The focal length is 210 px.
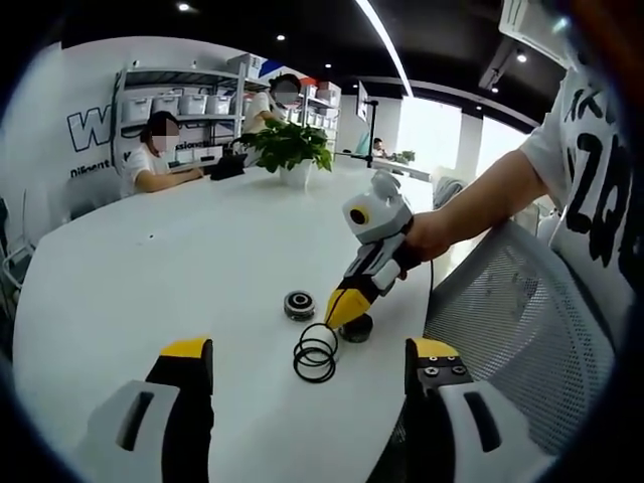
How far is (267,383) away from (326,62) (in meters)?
4.88

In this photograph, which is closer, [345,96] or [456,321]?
[456,321]

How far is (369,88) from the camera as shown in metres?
4.22

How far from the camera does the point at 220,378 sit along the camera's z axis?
0.582 ft

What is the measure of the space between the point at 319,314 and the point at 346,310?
79 millimetres

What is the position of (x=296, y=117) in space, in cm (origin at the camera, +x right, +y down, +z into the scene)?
(-35.9, -211.1, 306.8)

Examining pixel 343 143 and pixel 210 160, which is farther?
pixel 343 143

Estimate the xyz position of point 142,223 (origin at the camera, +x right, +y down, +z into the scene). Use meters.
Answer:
(-0.541, -0.064, 0.489)

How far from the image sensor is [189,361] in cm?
7.5

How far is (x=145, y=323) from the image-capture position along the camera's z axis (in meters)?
0.21

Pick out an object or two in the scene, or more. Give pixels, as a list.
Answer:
- shirt (589,151)
- wall lettering (86,130)

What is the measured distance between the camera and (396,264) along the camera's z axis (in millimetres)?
223

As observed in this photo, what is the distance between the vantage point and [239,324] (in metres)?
0.25

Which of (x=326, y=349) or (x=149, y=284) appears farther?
(x=149, y=284)

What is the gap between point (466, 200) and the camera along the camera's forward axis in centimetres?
24.8

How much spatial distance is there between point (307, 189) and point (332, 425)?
846mm

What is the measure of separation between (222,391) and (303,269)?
9.69 inches

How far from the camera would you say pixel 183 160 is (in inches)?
76.78
